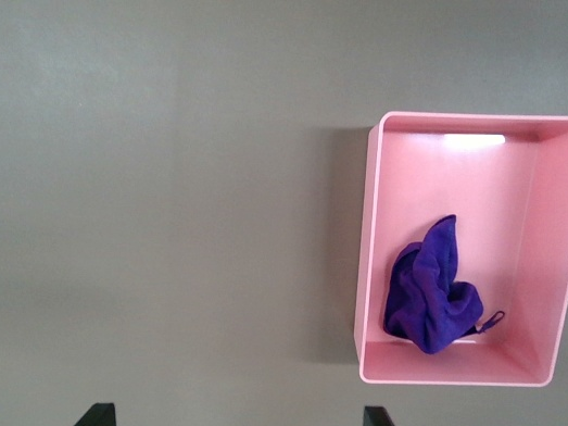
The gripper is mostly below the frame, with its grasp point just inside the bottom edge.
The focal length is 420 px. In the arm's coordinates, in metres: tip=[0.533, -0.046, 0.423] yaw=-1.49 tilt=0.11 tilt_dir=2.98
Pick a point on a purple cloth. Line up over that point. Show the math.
Purple cloth: at (427, 299)
Where the gripper would land: (269, 236)
Error right in the image ≈ 0.200 m
Error up in the image ≈ -0.071 m
Image right, in the arm's axes = (cos(yaw), sin(yaw)) = (cos(-1.49), sin(-1.49)) = (0.081, -0.997)
Image up, in the arm's axes = (-sin(yaw), cos(yaw)) = (0.997, 0.081)
Move = error right × image right + error up × image up = 0.200 × (0.081, -0.997) + (-0.071) × (0.997, 0.081) = (-0.055, -0.205) m
New position = tip + move = (0.533, -0.046) + (-0.055, -0.205) = (0.478, -0.251) m
Length of the move = √((-0.055)² + (-0.205)²) = 0.212 m
Lined up before moving (within 0.02 m)? 0.212 ≥ 0.02, so no
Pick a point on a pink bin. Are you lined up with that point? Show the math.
Pink bin: at (367, 250)
Where the gripper would land: (269, 236)
Error right in the image ≈ 0.119 m
Error up in the image ≈ -0.006 m
Image right, in the arm's axes = (cos(yaw), sin(yaw)) = (cos(-1.49), sin(-1.49)) = (0.081, -0.997)
Image up, in the arm's axes = (-sin(yaw), cos(yaw)) = (0.997, 0.081)
Move = error right × image right + error up × image up = 0.119 × (0.081, -0.997) + (-0.006) × (0.997, 0.081) = (0.004, -0.119) m
New position = tip + move = (0.533, -0.046) + (0.004, -0.119) = (0.537, -0.165) m
Length of the move = √(0.004² + (-0.119)²) = 0.119 m
Lined up (within 0.02 m)? 0.119 ≥ 0.02, so no
